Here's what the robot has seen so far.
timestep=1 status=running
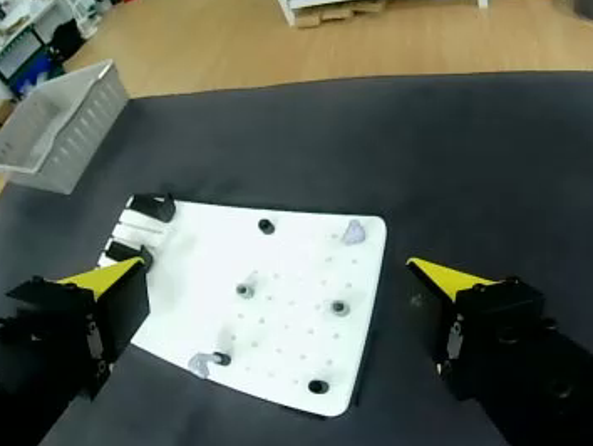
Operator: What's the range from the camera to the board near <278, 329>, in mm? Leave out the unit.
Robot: 268
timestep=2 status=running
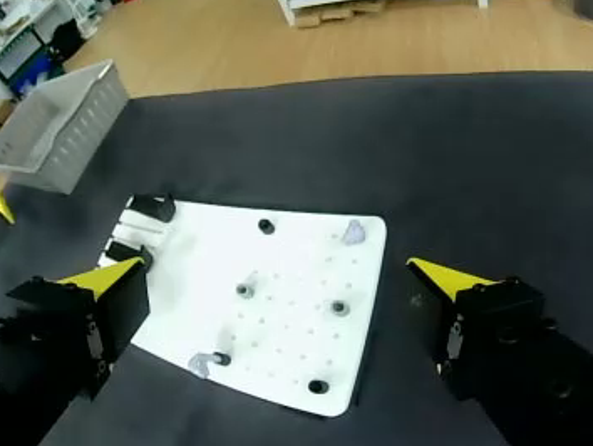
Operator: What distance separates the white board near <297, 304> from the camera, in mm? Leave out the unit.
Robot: 273
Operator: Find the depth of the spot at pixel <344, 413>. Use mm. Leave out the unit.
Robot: 226
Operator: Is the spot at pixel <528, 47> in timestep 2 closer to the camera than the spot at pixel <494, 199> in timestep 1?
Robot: No.
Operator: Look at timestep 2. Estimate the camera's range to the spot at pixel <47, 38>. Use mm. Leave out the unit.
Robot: 3052
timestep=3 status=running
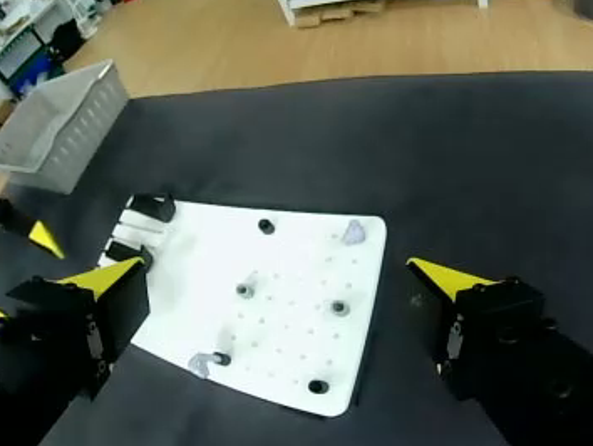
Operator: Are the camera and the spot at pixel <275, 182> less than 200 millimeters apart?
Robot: No.
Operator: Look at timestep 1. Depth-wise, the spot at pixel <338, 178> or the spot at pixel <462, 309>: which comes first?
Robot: spot at pixel <462, 309>
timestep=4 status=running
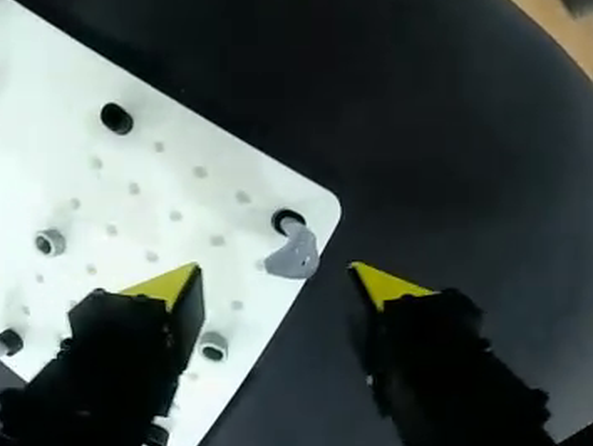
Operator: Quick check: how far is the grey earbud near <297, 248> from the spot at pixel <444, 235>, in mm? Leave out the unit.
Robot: 89
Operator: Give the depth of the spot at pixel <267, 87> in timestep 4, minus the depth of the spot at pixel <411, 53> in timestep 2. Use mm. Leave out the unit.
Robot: -1256
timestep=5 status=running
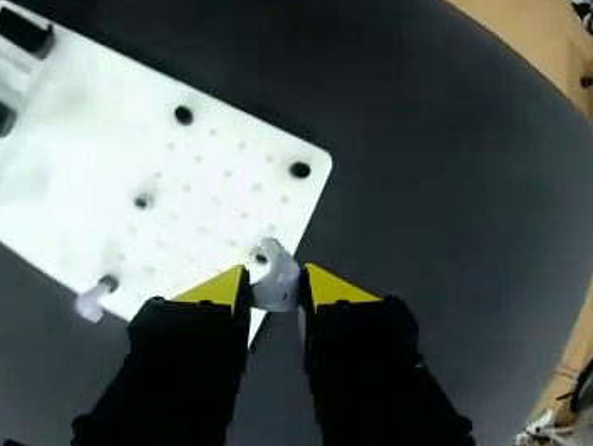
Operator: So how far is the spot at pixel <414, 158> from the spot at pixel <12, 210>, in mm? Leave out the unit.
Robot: 293
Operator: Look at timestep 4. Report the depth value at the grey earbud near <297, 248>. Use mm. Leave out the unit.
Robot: 114
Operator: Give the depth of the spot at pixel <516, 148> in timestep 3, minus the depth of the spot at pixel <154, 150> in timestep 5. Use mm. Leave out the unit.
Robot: 59
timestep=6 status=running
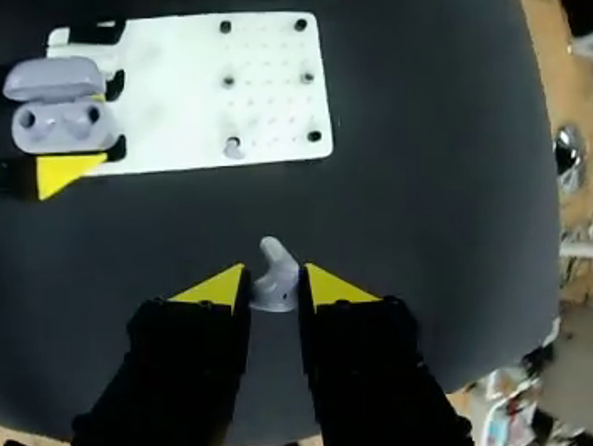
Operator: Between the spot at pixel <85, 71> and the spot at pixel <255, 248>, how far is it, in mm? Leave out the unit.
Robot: 254
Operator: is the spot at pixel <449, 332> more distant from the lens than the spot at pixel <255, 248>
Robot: Yes.
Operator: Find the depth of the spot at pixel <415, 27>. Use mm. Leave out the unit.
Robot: 369
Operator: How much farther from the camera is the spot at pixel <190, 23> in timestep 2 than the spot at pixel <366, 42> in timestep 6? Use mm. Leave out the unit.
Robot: 2032
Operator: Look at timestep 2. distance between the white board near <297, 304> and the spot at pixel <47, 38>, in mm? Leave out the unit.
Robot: 4616
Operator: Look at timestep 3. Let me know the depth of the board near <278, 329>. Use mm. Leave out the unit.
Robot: 268
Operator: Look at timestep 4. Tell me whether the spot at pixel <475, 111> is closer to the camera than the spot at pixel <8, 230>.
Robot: No.
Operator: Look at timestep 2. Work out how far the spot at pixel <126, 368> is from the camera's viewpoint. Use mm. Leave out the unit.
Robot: 297
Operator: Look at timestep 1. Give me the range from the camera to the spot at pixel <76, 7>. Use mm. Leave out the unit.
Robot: 3156
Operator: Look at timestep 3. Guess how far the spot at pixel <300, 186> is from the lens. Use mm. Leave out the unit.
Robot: 333
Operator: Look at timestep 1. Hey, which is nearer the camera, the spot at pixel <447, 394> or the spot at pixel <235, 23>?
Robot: spot at pixel <447, 394>
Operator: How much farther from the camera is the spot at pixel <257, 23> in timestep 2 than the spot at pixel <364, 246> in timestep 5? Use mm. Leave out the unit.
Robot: 1737
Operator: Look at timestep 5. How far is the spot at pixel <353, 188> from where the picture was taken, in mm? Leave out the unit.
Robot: 242
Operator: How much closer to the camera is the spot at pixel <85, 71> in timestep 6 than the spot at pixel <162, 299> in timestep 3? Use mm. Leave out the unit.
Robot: 204
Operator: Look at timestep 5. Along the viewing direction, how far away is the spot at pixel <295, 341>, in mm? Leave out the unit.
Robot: 245
